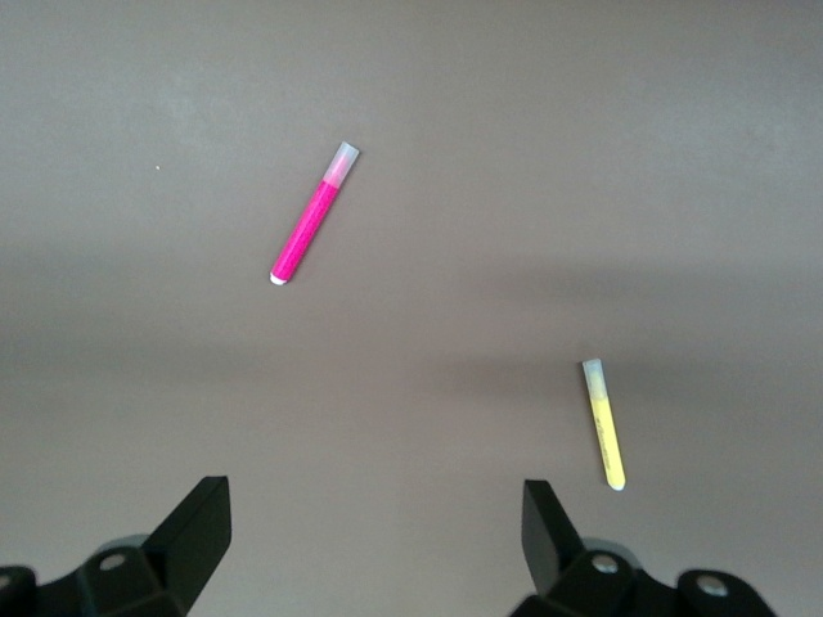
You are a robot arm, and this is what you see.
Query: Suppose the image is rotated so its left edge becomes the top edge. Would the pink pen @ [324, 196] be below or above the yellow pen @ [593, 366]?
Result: Above.
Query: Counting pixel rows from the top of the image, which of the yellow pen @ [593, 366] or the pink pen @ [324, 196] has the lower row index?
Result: The pink pen.
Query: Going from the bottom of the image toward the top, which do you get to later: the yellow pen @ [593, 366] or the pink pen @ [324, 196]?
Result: The pink pen.
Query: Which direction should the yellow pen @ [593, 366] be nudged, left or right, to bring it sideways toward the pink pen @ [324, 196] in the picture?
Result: Left.
